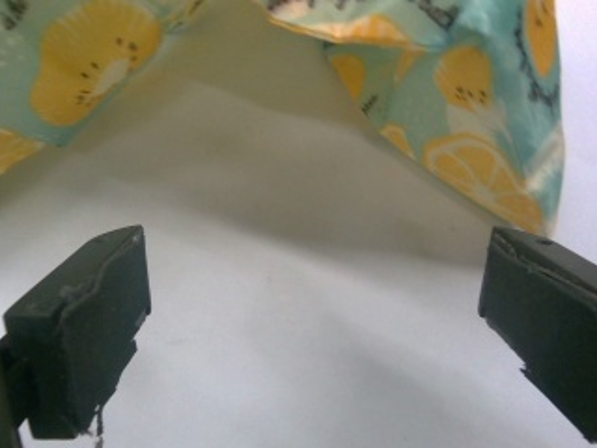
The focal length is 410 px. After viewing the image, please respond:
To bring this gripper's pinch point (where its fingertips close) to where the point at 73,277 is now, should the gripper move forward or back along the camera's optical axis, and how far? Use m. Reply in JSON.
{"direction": "back", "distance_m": 0.042}

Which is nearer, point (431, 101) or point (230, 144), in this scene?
point (431, 101)

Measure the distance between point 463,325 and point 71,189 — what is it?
159mm

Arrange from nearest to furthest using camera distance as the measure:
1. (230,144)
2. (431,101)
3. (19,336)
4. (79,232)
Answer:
(19,336) < (431,101) < (79,232) < (230,144)

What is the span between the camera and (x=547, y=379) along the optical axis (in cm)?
7.7

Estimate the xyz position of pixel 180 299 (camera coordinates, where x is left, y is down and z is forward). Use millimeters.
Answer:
(42, 27, 141)

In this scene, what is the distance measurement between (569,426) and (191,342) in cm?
12.0

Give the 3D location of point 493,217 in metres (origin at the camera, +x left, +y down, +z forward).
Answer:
(-0.078, -0.003, 0.167)

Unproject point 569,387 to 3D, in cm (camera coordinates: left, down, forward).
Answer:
(-4.7, 2.8, 7.2)

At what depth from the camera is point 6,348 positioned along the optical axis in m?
0.061

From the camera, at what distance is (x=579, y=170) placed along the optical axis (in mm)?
183

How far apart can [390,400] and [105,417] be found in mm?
88

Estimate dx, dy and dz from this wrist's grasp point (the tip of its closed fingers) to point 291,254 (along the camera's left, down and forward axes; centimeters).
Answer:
(0.6, 0.5, 4.0)

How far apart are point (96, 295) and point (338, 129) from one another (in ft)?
0.462

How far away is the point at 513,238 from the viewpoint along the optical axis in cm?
8.6

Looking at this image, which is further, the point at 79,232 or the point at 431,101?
the point at 79,232

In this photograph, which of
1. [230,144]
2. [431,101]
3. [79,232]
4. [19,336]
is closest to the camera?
[19,336]

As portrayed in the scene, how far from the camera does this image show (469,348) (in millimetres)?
138

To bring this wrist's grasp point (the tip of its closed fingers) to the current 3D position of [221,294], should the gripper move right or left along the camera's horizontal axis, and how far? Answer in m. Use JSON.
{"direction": "left", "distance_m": 0.031}

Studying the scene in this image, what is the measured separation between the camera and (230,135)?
18.2 cm

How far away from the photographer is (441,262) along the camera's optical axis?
15.5cm

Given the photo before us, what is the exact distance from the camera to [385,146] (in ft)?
0.604

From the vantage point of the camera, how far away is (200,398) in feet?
0.408

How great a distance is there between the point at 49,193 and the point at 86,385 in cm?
12.0

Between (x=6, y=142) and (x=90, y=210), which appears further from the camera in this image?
(x=90, y=210)

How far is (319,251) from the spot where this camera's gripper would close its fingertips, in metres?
0.042

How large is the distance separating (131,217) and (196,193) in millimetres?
27
